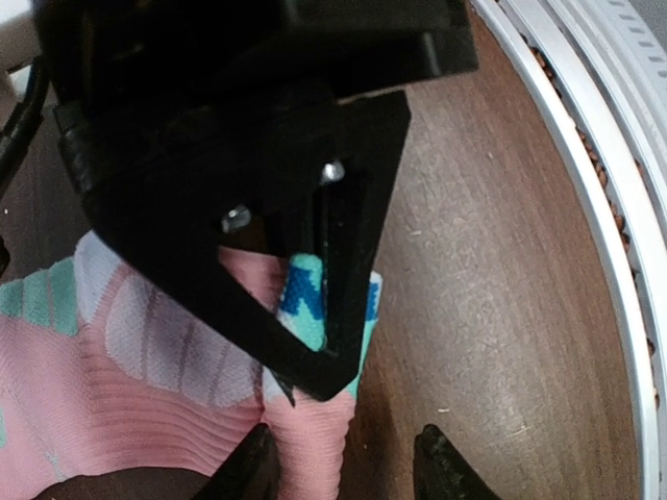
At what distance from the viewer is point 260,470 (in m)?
0.076

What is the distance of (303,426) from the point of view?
0.305 feet

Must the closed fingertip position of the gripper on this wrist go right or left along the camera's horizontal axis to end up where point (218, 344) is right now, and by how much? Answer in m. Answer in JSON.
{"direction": "left", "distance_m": 0.041}

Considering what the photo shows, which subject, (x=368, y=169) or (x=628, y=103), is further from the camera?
(x=628, y=103)

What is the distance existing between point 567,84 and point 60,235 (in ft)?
0.827

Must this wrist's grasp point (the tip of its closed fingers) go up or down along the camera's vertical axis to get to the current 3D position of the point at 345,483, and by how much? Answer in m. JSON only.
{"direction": "down", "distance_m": 0.029}

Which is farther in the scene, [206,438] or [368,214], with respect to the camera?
[206,438]

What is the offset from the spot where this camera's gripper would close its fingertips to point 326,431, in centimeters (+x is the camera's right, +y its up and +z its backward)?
(-0.6, 0.3, -0.1)

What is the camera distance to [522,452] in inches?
4.34

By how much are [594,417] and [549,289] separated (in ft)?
0.199

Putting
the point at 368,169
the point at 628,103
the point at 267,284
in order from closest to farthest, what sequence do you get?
the point at 368,169 < the point at 267,284 < the point at 628,103

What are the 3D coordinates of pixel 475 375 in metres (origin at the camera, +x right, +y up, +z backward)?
(0.048, -0.041, -0.116)

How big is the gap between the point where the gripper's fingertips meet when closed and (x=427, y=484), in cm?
2.7

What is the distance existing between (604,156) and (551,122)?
31 millimetres

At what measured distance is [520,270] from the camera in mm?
120

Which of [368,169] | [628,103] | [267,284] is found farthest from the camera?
[628,103]

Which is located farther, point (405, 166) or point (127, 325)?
point (405, 166)

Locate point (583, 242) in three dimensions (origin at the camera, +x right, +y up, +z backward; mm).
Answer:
(99, 7, -121)

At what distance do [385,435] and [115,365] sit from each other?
0.099 metres

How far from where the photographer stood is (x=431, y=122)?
0.130m

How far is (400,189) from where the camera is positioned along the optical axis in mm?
126

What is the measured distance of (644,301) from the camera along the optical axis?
11.6cm

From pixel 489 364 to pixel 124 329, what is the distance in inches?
5.07

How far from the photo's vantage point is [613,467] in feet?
0.348

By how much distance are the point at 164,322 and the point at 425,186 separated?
104 millimetres

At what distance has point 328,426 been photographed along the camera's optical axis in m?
0.095

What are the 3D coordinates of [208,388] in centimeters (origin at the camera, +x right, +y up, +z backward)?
(-4.5, -4.3, -10.7)
